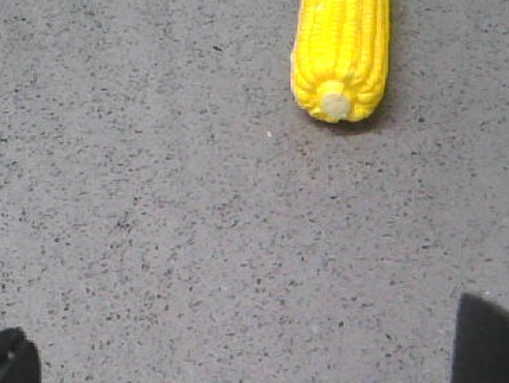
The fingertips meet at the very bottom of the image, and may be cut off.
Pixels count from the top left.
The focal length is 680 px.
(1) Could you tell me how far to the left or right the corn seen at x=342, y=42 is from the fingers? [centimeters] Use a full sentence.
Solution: Compared with the fingertips, the corn seen at x=342, y=42 sits off to the side by 4.8 cm to the right.
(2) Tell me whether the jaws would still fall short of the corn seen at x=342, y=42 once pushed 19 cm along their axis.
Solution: Yes
